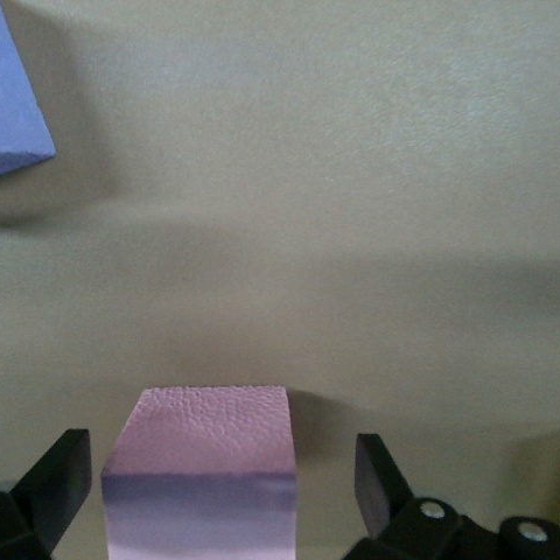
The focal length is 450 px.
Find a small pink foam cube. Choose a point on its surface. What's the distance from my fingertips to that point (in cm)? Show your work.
Where the fingertips would meet: at (223, 455), depth ≈ 16.4 cm
Small pink foam cube: at (202, 467), depth ≈ 13.0 cm
Forward = object depth - fingertip depth = 13.0 - 16.4 = -3.4 cm
Right of the fingertips ≈ -0.4 cm
Down from the fingertips ≈ -1.0 cm
Straight-line distance = √(forward² + right² + down²) = √((-3.4)² + (-0.4)² + (-1.0)²) = 3.6 cm
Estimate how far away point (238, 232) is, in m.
0.175
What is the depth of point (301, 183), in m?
0.171
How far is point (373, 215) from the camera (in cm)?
17.3
